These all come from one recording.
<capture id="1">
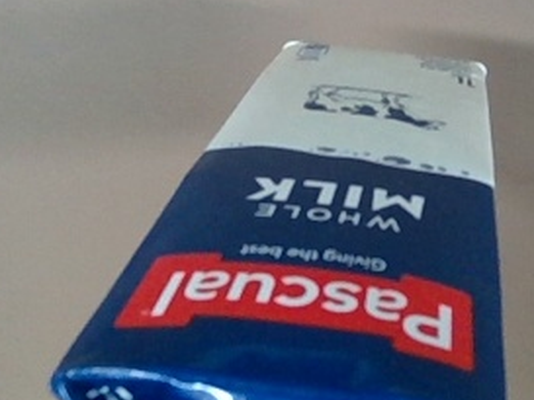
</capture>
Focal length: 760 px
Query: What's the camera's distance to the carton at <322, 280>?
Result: 123 mm
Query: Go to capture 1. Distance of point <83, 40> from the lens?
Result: 453 mm
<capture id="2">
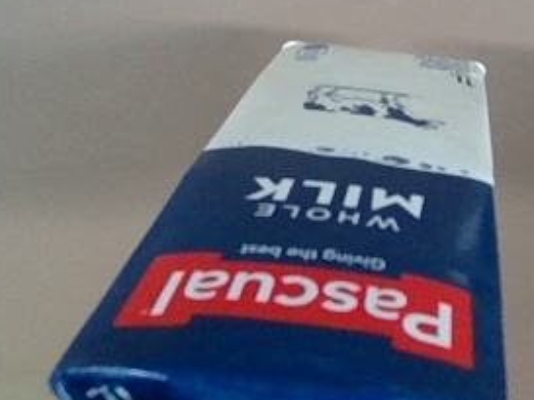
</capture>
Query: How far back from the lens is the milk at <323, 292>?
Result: 121 mm
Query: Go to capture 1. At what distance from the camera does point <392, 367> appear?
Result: 105 mm
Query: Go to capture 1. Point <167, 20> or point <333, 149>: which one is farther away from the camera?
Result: point <167, 20>
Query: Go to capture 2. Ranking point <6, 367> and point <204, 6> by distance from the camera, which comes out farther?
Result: point <6, 367>
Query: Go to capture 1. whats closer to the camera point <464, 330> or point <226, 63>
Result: point <464, 330>
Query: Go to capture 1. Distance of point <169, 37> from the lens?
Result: 445 mm
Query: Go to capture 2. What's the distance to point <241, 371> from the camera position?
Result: 107 mm
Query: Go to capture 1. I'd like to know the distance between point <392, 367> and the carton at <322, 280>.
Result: 22 mm
